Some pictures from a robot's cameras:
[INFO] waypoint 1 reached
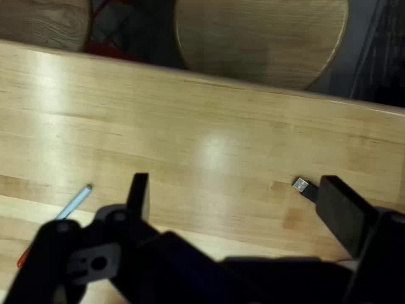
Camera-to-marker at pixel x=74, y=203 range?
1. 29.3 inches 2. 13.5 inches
2. 13.5 inches
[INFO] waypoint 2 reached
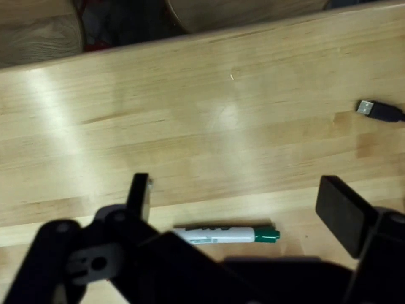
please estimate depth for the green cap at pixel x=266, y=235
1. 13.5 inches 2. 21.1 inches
1. 13.5 inches
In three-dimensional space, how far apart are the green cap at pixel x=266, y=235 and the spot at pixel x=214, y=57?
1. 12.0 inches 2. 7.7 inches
2. 7.7 inches
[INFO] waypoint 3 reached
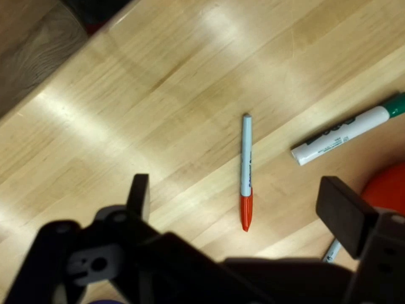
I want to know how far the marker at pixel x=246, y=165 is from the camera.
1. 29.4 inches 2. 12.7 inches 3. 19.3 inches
2. 12.7 inches
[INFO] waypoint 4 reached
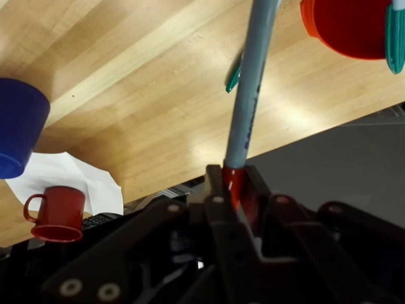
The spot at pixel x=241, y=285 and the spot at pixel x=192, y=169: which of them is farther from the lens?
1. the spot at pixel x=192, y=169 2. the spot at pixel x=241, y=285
1. the spot at pixel x=192, y=169
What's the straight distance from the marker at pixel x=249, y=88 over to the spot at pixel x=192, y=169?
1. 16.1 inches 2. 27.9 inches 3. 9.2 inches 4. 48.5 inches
1. 16.1 inches
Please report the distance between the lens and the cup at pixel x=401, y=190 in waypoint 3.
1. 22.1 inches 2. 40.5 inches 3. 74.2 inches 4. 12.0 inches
4. 12.0 inches
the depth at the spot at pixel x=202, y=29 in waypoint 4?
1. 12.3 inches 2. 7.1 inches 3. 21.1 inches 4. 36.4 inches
1. 12.3 inches
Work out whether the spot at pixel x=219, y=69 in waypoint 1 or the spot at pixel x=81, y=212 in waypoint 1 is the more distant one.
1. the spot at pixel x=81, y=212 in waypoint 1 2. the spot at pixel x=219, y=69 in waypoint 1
2. the spot at pixel x=219, y=69 in waypoint 1
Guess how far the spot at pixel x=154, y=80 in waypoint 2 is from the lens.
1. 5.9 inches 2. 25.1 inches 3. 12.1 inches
3. 12.1 inches
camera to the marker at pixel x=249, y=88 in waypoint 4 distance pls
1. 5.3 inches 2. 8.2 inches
1. 5.3 inches
